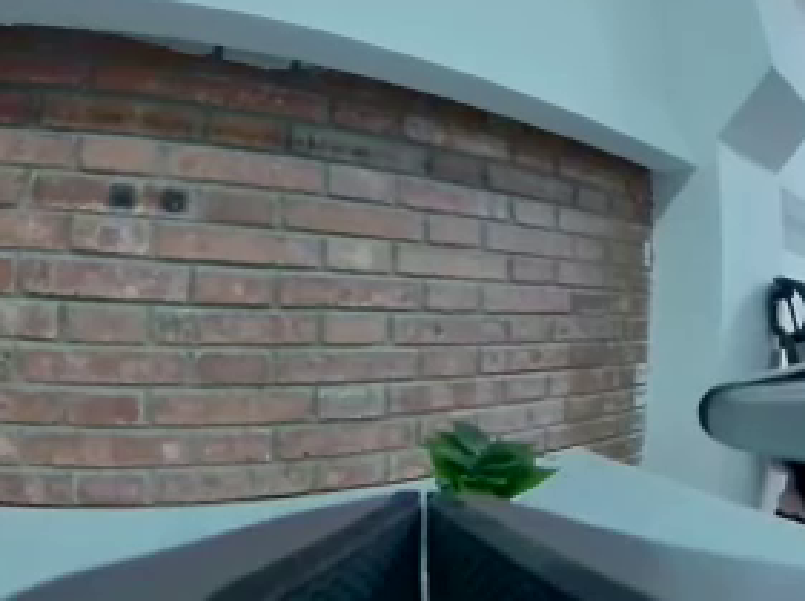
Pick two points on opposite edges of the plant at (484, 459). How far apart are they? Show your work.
Actual size ≈ 14.4 cm
Endpoints: (426, 453), (546, 467)
Size in the image = √((546 - 426)² + (467 - 453)²) = 121 px
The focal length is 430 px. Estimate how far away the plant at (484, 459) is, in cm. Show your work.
Depth = focal length · actual size / size in the image = 430 · 14.4 / 121 = 51.2 cm
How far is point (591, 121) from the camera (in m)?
0.76
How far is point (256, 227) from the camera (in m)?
0.60
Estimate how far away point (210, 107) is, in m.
0.57
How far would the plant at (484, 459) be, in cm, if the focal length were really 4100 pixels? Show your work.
Depth = focal length · actual size / size in the image = 4100 · 14.4 / 121 = 487.9 cm
